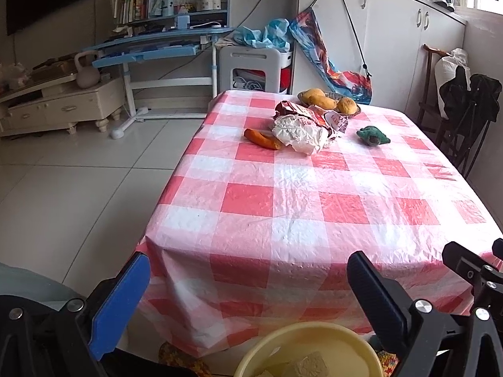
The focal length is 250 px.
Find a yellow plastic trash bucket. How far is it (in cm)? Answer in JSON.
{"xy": [351, 362], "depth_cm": 29.6}
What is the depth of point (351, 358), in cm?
29.8
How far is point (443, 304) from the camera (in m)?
0.266
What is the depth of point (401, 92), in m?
1.253
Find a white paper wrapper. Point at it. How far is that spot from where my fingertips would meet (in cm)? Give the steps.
Where the fingertips would meet: pixel (246, 249), depth ≈ 13.1 cm
White paper wrapper: pixel (298, 131), depth ≈ 35.5 cm
Ahead = object depth - fingertip depth = 35.5 - 13.1 = 22.4 cm
Right of the fingertips ≈ 7.7 cm
Down from the fingertips ≈ -11.4 cm
Straight-line distance = √(ahead² + right² + down²) = √(22.4² + 7.7² + (-11.4)²) = 26.3 cm
